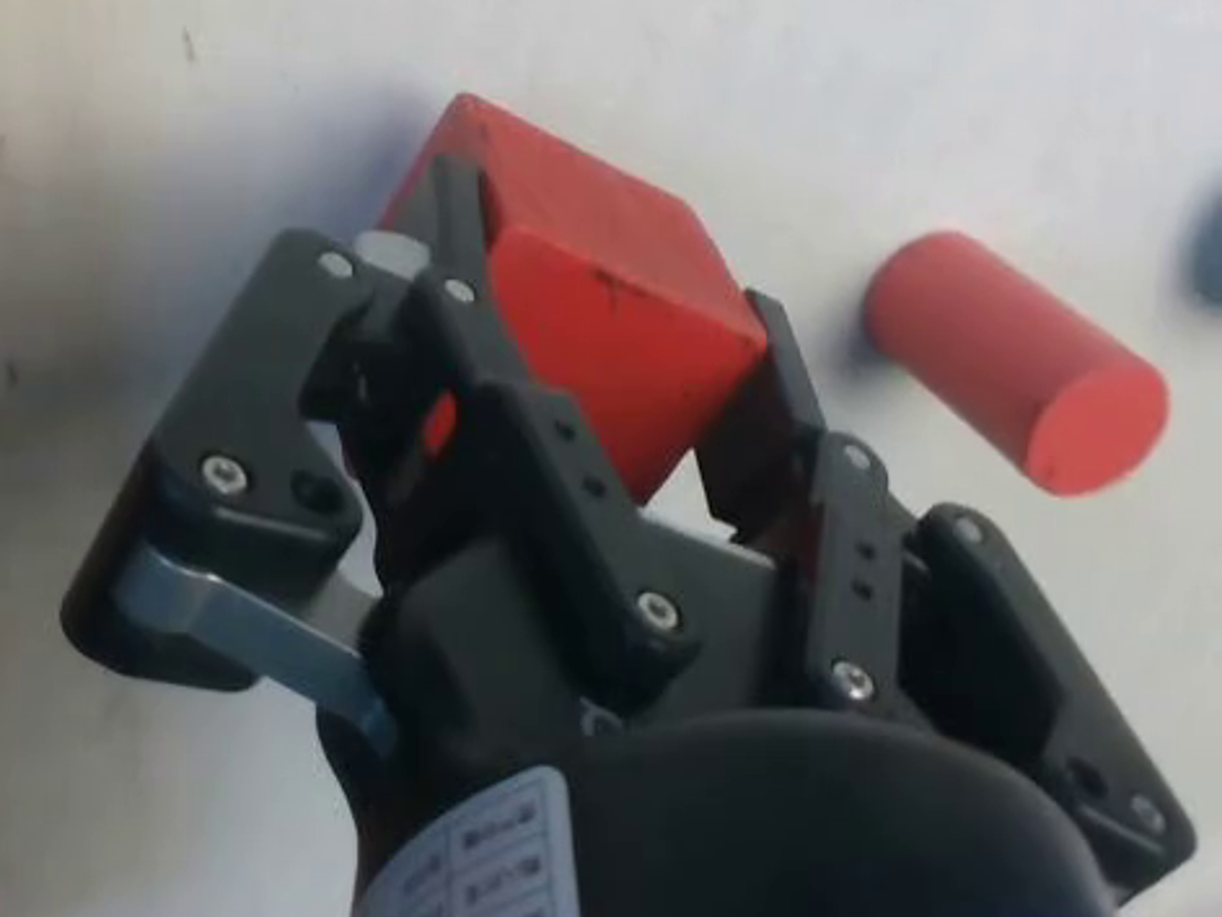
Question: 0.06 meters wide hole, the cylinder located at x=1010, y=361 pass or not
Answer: Yes

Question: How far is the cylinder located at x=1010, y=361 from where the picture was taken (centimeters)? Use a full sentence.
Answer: Along the camera's viewing axis, the cylinder located at x=1010, y=361 is 29.3 centimeters out.

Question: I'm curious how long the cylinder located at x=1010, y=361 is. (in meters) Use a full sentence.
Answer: Taking its longest dimension, the cylinder located at x=1010, y=361 measures about 0.065 meters.

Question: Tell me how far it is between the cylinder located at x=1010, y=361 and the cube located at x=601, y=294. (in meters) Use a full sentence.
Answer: The estimated distance from the cube located at x=601, y=294 to the cylinder located at x=1010, y=361 is 0.108 meters.

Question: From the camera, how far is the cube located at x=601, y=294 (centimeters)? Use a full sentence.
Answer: The camera sees the cube located at x=601, y=294 at a depth of 22.6 centimeters.

